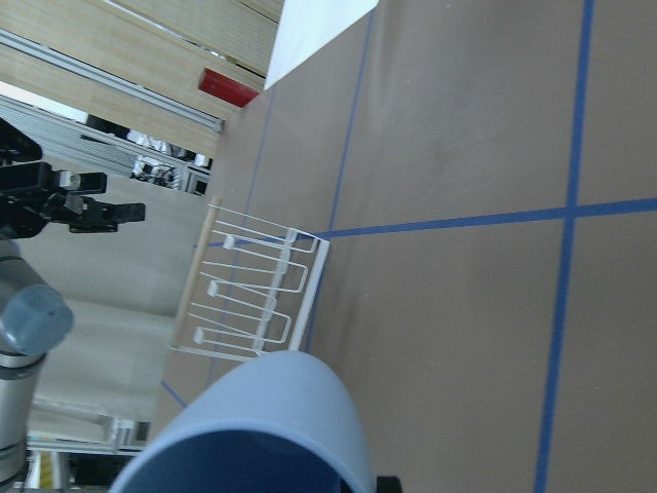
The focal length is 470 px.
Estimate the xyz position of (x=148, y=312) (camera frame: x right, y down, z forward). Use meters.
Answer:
(-0.730, 0.275, 1.917)

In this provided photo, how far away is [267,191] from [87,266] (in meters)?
1.113

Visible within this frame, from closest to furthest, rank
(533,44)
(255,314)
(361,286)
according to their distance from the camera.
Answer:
(533,44) < (361,286) < (255,314)

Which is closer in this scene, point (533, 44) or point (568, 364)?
point (568, 364)

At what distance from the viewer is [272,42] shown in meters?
2.071

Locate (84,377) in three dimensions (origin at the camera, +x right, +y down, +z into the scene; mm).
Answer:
(-907, 493, 1757)

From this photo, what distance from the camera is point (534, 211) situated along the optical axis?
0.434m

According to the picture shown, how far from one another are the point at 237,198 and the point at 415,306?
0.752 meters

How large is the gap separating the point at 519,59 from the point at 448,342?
305mm

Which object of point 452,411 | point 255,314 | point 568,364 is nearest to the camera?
point 568,364

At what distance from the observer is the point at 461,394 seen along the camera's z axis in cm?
45.1

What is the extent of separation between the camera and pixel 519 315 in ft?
1.373

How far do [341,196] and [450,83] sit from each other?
0.788 ft

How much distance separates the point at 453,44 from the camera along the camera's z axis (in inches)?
23.61

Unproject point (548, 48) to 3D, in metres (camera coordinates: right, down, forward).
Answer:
(0.217, -0.194, 0.467)

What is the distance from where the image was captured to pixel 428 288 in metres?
0.527

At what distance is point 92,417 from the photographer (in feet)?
5.889

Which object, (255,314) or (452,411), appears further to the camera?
(255,314)

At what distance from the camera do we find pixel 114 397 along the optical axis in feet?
5.926

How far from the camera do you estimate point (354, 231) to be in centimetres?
68.5

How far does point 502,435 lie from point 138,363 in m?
1.729

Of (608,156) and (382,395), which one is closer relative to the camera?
(608,156)

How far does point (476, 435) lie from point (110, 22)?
1.802 meters
